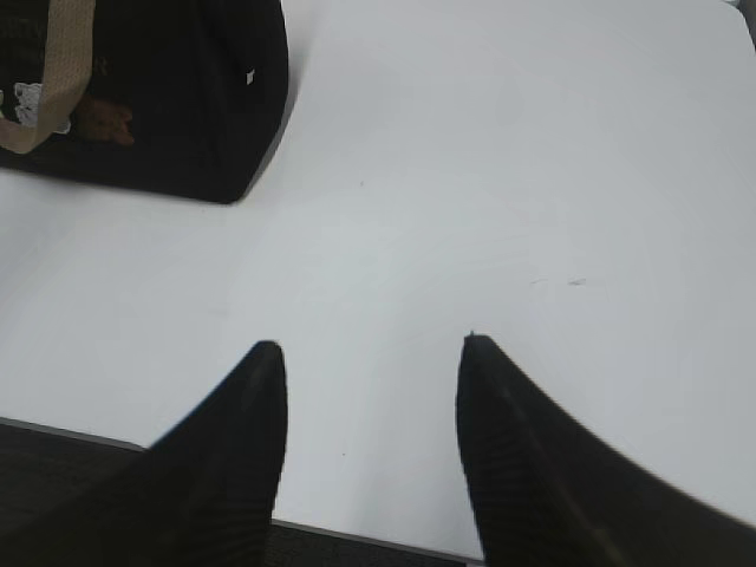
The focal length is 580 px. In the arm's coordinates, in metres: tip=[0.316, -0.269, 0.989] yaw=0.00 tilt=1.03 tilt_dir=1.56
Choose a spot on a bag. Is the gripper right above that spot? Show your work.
Bag: at (177, 93)
Where the gripper would land: (364, 551)
Offset right in the picture ≈ -0.113 m
Offset up in the picture ≈ 0.242 m
Picture right, in the arm's axes = (cos(yaw), sin(yaw)) = (cos(0.00), sin(0.00)) = (1.000, 0.000)
Picture up, in the arm's axes = (-sin(yaw), cos(yaw)) = (0.000, 1.000)
Move = offset right * picture right + offset up * picture up = -0.113 * (1.000, 0.000) + 0.242 * (0.000, 1.000) = (-0.113, 0.242) m
New position = tip + move = (0.316, -0.269) + (-0.113, 0.242) = (0.203, -0.027) m
Length of the move = sqrt((-0.113)^2 + 0.242^2) = 0.267 m
Lined up (within 0.02 m)? 0.267 >= 0.02, so no
